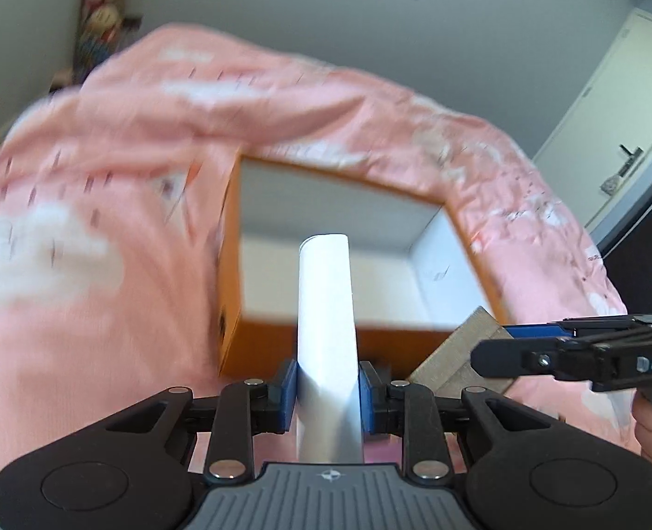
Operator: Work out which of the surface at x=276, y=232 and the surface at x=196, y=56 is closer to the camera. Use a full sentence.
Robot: Out of the surface at x=276, y=232 and the surface at x=196, y=56, closest to the camera is the surface at x=276, y=232.
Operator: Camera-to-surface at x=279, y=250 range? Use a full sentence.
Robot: The depth of the surface at x=279, y=250 is 44.8 centimetres.
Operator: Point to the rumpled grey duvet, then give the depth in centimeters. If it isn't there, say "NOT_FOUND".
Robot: NOT_FOUND
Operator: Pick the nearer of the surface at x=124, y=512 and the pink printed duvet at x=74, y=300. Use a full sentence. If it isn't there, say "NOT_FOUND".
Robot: For the surface at x=124, y=512 versus the pink printed duvet at x=74, y=300, closer to the camera is the surface at x=124, y=512.
